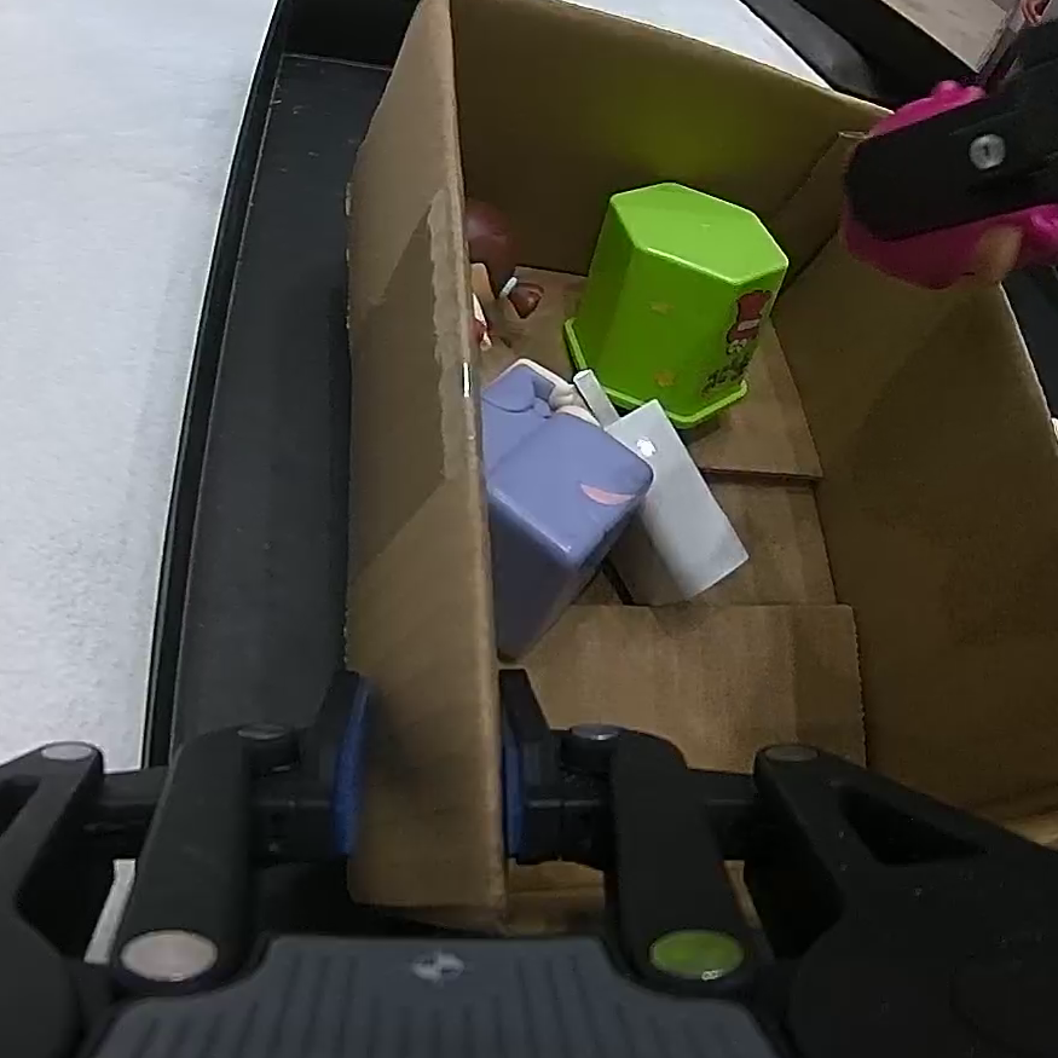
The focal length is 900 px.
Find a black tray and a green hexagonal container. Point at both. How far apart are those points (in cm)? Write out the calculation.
Black tray: pixel (259, 514), depth: about 23.0 cm
Green hexagonal container: pixel (682, 284), depth: about 22.4 cm
Difference across the image: about 12.5 cm
Depth difference = 23.0 - 22.4 = 0.6 cm
Distance = sqrt(difference across the image^2 + depth difference^2) = sqrt(12.5^2 + 0.6^2) = 12.5 cm
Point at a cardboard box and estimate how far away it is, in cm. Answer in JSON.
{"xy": [911, 618], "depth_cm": 21.8}
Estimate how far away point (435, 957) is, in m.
0.061
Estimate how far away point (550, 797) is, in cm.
9.7
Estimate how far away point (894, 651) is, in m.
0.225
